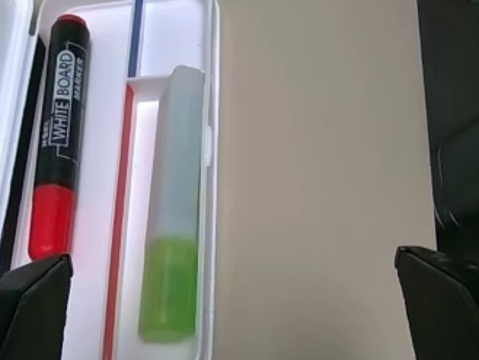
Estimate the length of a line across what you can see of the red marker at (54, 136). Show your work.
True span ≈ 1.7 cm
Edges: (40, 135), (80, 139)
Apparent span = sqrt((80 - 40)^2 + (139 - 135)^2) = 40 px
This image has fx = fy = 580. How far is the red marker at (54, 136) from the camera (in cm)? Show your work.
Depth = focal length * true span / apparent span = 580 * 1.7 / 40 = 24.6 cm
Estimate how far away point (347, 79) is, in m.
0.247
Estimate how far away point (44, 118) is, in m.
0.249
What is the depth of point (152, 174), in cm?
24.2
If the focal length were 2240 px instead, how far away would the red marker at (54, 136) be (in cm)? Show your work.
Depth = focal length * true span / apparent span = 2240 * 1.7 / 40 = 95.2 cm
